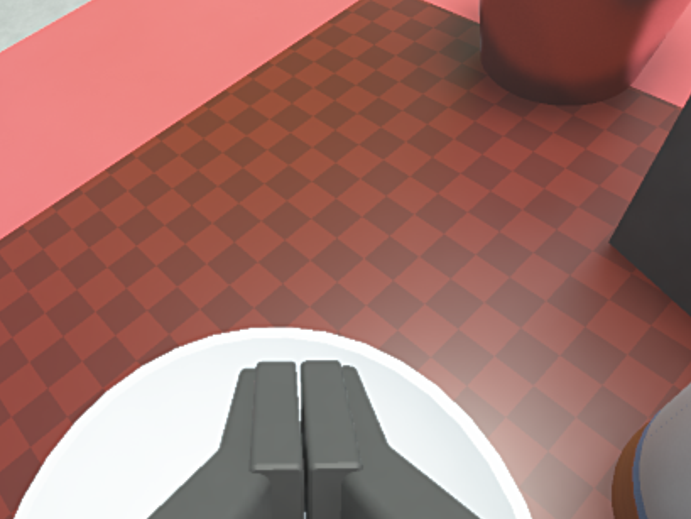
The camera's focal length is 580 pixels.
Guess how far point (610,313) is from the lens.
186 mm
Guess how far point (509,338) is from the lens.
182 mm
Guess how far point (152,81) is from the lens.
262 mm
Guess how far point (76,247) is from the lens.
207 mm
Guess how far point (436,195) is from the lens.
215 mm
